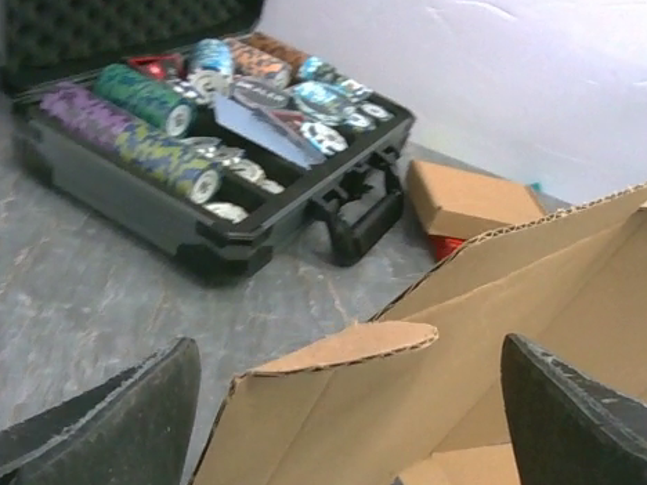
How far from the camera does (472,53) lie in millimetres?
686

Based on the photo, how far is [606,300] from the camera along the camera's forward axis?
0.808ft

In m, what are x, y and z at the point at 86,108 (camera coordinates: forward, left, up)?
(0.437, 0.168, 0.095)

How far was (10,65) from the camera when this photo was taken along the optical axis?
0.424 m

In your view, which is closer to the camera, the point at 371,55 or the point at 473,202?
the point at 473,202

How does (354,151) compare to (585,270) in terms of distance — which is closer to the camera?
(585,270)

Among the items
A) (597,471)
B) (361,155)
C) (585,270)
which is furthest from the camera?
(361,155)

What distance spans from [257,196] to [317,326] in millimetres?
103

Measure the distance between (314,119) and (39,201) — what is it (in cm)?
24.0

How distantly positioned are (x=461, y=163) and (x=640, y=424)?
68.3 cm

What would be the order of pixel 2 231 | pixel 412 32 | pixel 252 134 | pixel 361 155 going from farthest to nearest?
pixel 412 32 > pixel 361 155 > pixel 252 134 > pixel 2 231

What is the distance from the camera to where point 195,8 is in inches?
22.72

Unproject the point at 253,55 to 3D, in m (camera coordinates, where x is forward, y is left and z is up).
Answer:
(0.598, 0.067, 0.182)

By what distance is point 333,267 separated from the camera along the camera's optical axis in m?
0.492

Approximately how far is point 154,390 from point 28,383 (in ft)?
0.848

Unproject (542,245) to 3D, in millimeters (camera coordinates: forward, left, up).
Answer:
(188, -70, -1)

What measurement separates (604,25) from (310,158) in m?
0.382

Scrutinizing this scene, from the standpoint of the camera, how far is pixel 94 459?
0.288 feet

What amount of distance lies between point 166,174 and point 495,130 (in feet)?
1.500

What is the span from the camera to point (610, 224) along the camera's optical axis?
202 mm

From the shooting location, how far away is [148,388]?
11.1 cm

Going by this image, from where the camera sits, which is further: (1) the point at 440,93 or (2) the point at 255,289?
(1) the point at 440,93

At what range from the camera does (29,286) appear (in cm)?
38.3
